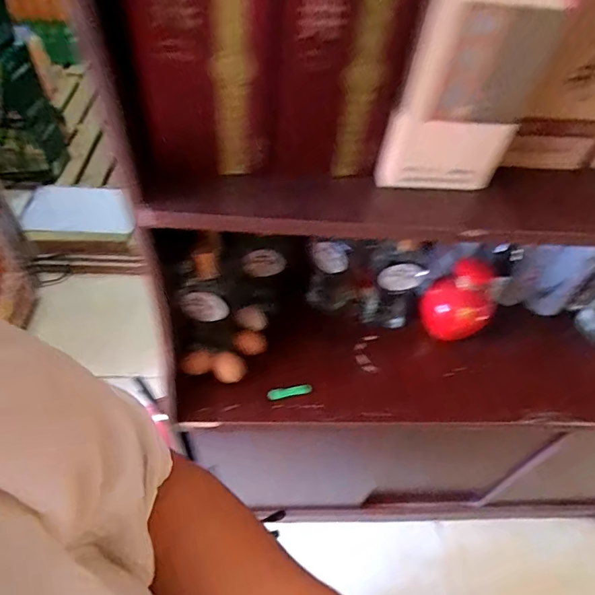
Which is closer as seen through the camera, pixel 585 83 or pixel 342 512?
pixel 585 83

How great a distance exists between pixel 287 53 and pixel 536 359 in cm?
81.3

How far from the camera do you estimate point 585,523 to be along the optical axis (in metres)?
1.32

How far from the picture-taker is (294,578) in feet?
0.96

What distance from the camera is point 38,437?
17.1 cm

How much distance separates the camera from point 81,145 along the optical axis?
2.24 meters

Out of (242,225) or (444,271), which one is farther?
(444,271)

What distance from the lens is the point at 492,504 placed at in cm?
122.7

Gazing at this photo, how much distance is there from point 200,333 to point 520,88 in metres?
0.61

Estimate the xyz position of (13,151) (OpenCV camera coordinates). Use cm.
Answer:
(-127.1, -65.3, 197.9)

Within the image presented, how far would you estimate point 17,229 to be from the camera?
1.65 m

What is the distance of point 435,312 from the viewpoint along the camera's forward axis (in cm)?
81.4

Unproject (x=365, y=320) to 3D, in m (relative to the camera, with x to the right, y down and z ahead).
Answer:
(0.135, 0.045, 0.882)

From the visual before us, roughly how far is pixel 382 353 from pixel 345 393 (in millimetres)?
137

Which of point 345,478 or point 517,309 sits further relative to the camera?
point 345,478

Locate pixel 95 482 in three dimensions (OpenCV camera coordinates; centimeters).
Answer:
(-9.5, 8.8, 20.9)

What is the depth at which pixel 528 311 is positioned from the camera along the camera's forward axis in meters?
0.95

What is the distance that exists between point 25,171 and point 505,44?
2243 millimetres

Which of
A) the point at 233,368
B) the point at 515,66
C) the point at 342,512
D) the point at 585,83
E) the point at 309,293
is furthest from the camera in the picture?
the point at 342,512

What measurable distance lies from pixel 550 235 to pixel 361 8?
1.136 ft

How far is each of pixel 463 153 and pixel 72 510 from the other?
0.50 meters

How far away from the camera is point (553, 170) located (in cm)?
60.0

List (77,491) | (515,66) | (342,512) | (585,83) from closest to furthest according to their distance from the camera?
(77,491)
(515,66)
(585,83)
(342,512)
